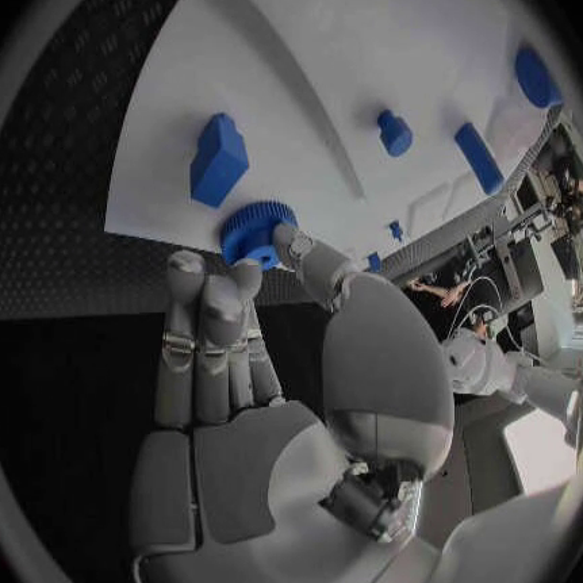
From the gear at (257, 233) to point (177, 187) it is 0.055 m.
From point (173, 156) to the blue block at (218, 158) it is 0.038 m.
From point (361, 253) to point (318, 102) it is 0.232 m.
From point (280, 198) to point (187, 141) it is 0.067 m.
